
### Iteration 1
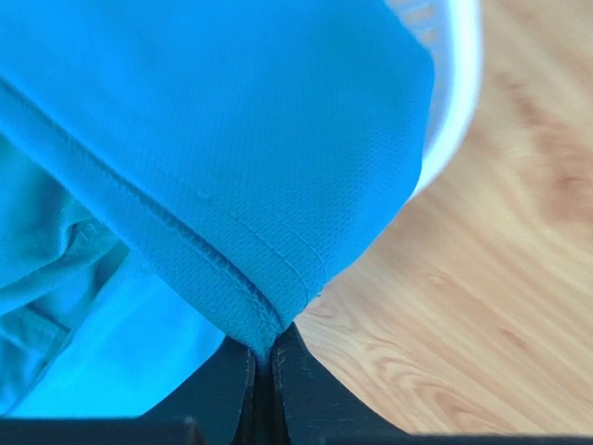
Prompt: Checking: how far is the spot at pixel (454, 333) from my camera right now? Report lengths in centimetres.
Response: 39.0

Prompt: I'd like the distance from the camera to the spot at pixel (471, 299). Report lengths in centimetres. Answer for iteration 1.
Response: 38.8

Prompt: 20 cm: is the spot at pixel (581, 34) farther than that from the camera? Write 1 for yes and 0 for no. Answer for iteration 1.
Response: 1


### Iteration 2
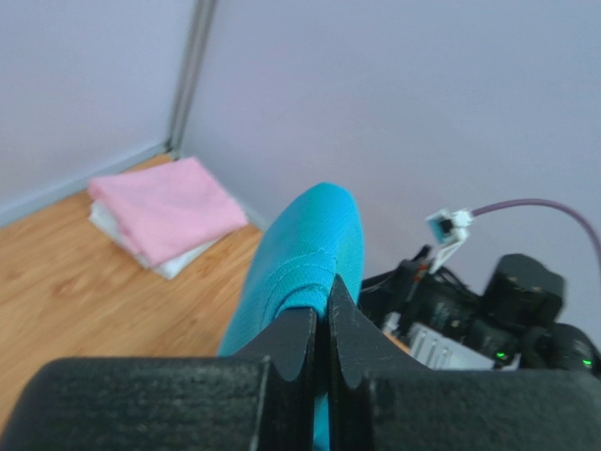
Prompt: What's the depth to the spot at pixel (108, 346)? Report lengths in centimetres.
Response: 63.5

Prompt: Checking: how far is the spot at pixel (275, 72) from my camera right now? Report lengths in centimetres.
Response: 77.5


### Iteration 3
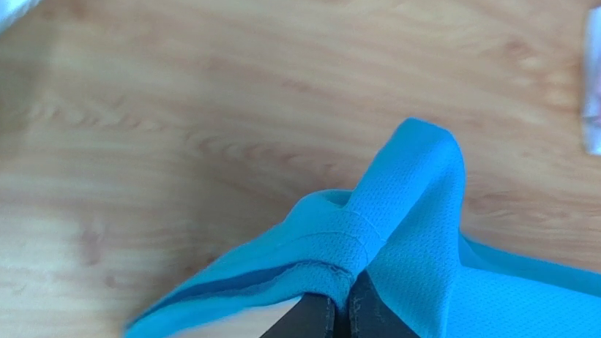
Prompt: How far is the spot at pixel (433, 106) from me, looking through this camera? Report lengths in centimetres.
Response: 50.1

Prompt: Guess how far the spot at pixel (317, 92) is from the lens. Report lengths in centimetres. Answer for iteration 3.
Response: 45.3

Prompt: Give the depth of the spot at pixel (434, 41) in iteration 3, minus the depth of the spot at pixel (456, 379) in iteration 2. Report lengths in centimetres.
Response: 47.8

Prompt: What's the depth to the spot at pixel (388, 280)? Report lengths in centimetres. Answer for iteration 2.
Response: 42.7

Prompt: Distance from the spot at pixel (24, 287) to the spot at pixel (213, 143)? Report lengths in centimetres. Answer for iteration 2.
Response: 46.9

